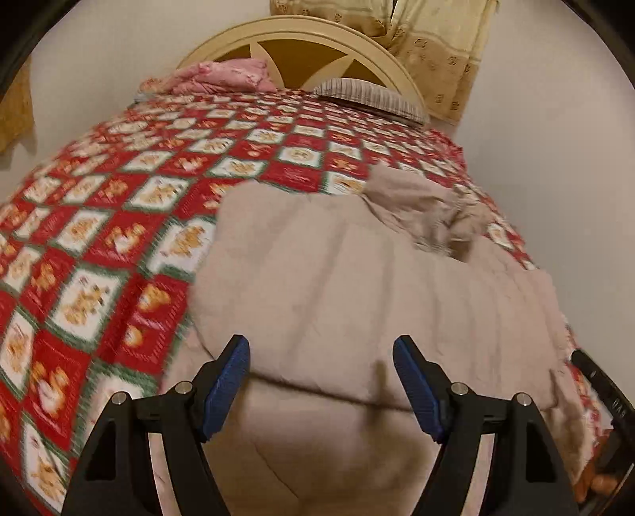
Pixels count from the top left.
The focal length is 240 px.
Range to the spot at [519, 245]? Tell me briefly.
The spot at [519, 245] is at a depth of 47.5 cm.
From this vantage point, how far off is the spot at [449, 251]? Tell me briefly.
The distance from the camera to the spot at [449, 251] is 30.2 cm.
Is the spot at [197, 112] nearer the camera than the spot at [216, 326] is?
no
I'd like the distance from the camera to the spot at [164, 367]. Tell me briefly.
The z-distance from the camera to the spot at [164, 367] is 14.8 cm.
